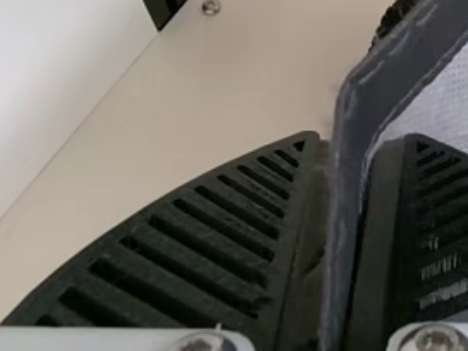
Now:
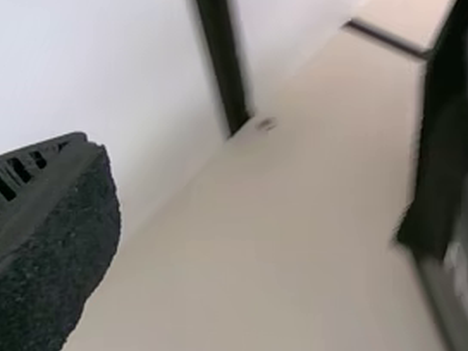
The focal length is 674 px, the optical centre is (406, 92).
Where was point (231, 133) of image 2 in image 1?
[165, 20]
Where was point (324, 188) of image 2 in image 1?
[291, 93]
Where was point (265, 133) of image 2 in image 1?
[209, 19]
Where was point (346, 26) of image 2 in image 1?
out of view
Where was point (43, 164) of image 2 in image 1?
on the gripper
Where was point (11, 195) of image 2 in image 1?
on the gripper
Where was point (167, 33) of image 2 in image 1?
out of view
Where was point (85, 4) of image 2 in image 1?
out of view
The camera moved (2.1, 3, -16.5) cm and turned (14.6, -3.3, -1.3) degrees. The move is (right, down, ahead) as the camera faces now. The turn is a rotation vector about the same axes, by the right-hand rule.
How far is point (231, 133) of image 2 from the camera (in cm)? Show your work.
Same point in image 1: (165, 20)
Lens distortion: small
Corrected for the turn = (165, 20) rotated by (-14.6, 3.3, 1.3) degrees = (207, 188)
Parallax in y = 188 − 133 = 55 px
Pixels from centre = 188 − 92 = 96 px
Depth = (focal length × move down − pixels from centre × move ahead) ÷ parallax = (674 × 3 − 96 × (-16.5)) ÷ 55 = (2022 − (-1584)) ÷ 55 = 3606 ÷ 55 = 65.6 cm
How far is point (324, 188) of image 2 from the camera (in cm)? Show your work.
Same point in image 1: (291, 93)
Lens distortion: small
Corrected for the turn = (291, 93) rotated by (-14.6, 3.3, 1.3) degrees = (326, 266)
Parallax in y = 266 − 188 = 78 px
Pixels from centre = 266 − 92 = 174 px
Depth = (focal length × move down − pixels from centre × move ahead) ÷ parallax = (674 × 3 − 174 × (-16.5)) ÷ 78 = (2022 − (-2871)) ÷ 78 = 4893 ÷ 78 = 62.7 cm
